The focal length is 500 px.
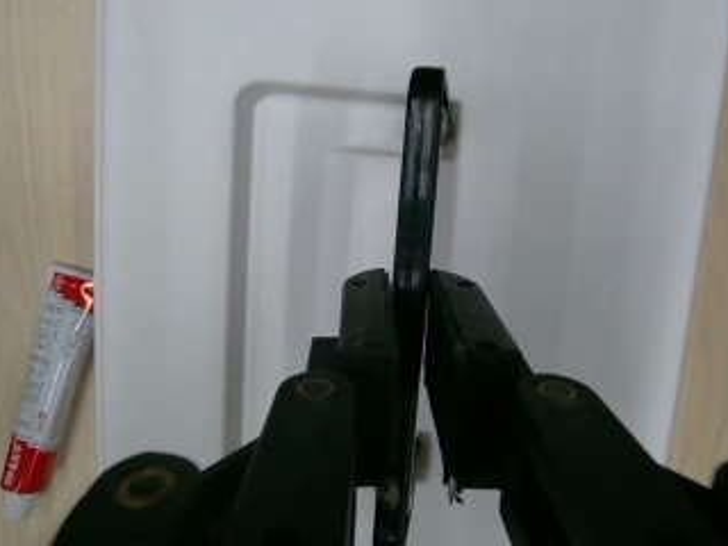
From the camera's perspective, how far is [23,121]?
24.4cm

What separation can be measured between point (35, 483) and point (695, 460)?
41.0cm

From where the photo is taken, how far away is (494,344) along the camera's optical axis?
7.7 centimetres

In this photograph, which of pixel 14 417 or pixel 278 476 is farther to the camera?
pixel 14 417

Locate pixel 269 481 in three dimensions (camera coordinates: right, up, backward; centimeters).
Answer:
(-1.0, -2.2, -5.3)

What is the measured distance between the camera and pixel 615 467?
55 millimetres

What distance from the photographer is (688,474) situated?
34.4 cm

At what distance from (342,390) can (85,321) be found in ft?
0.763

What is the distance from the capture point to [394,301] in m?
0.095

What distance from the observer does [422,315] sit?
0.095m

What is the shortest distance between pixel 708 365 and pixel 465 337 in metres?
0.338

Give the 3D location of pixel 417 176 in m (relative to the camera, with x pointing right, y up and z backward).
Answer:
(0.010, 0.017, -0.090)

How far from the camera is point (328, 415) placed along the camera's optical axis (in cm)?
6.4

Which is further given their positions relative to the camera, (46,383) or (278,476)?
(46,383)

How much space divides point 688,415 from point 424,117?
34.9 centimetres

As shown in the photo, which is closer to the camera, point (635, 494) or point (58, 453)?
point (635, 494)

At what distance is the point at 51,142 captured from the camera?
0.814ft

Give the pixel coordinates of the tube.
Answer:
[46,392]
